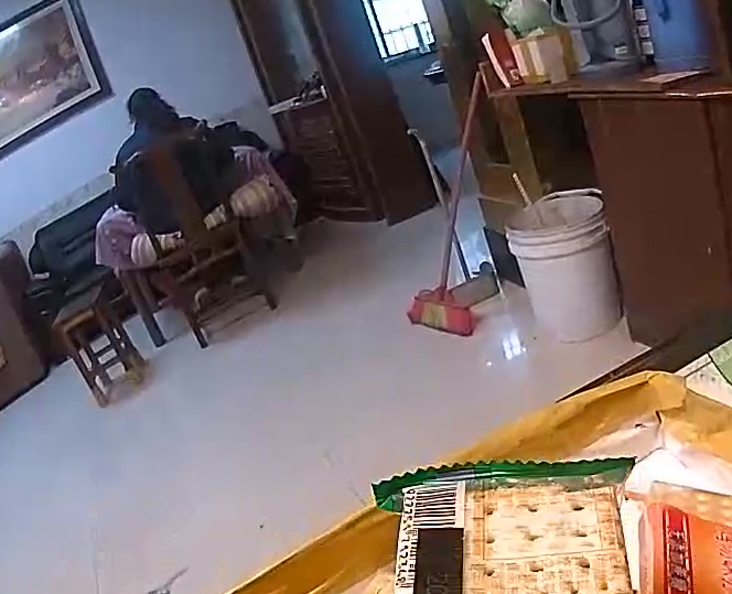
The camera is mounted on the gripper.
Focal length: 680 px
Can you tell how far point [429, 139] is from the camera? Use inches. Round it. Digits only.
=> 157
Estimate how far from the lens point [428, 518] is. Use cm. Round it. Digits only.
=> 13
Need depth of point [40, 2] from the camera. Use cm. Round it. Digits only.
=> 444
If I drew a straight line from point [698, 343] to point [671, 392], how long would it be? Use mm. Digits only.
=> 119
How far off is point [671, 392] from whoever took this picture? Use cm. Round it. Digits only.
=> 26
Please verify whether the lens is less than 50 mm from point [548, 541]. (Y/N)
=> N.
